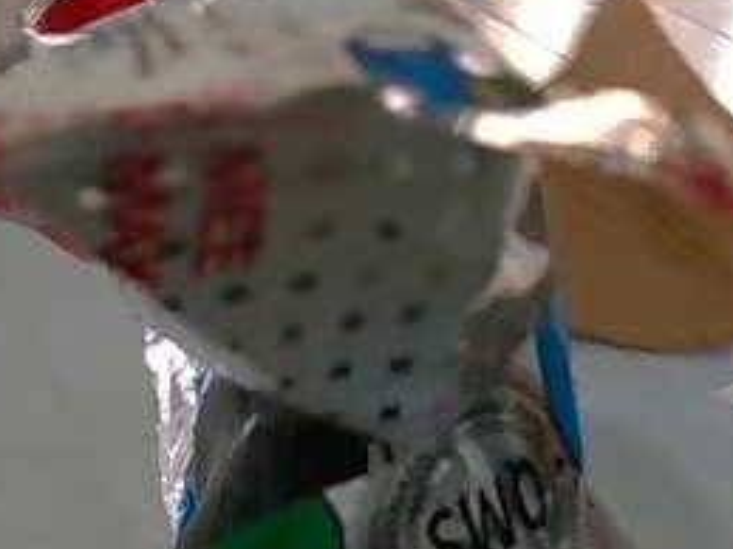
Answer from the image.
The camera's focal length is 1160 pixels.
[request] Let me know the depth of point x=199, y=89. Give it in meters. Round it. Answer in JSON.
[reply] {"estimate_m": 0.07}
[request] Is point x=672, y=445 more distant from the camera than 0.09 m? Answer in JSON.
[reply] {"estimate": true}
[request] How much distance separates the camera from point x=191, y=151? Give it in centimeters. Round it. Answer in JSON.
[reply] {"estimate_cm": 7}
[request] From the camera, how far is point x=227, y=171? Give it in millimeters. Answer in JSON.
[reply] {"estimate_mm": 66}
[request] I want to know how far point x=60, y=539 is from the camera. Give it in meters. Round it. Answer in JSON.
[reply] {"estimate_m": 0.16}
